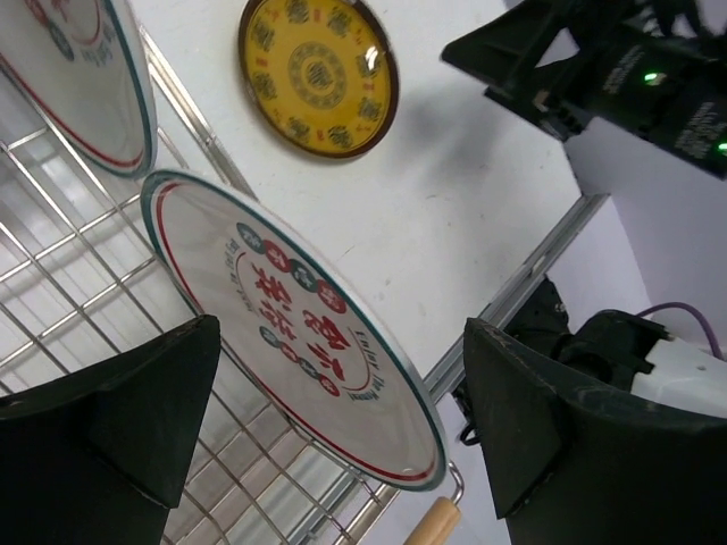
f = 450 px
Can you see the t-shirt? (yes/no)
no
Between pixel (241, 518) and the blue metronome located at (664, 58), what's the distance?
I don't see the blue metronome anywhere in the frame.
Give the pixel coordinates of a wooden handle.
(431, 526)
